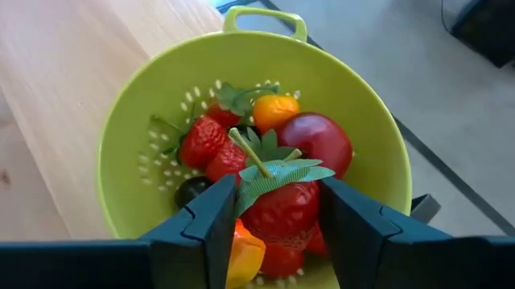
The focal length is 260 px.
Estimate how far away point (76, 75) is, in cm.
20.8
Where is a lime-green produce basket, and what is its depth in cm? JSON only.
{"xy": [247, 59], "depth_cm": 16.9}
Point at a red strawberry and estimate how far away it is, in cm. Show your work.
Position in the image: (279, 219)
Endpoints: (241, 215), (317, 215)
Size in the image = 317 − 241 = 76 px
Real size ≈ 2.8 cm
Depth = focal length × real size / size in the image = 260 × 2.8 / 76 = 9.6 cm
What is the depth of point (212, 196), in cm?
8.3
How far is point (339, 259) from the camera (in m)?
0.085
